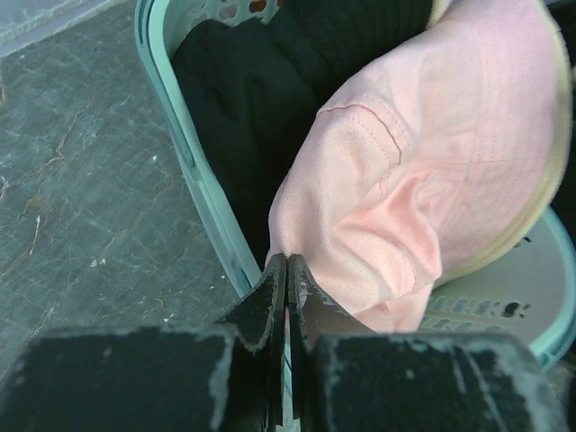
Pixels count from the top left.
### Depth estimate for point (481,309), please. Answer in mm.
roughly 247mm

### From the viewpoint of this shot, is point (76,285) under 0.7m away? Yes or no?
yes

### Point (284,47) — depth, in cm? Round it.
roughly 16cm

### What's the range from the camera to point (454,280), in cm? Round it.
roughly 28cm

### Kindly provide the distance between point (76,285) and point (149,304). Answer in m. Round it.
roughly 0.06m

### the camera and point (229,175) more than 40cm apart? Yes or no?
no

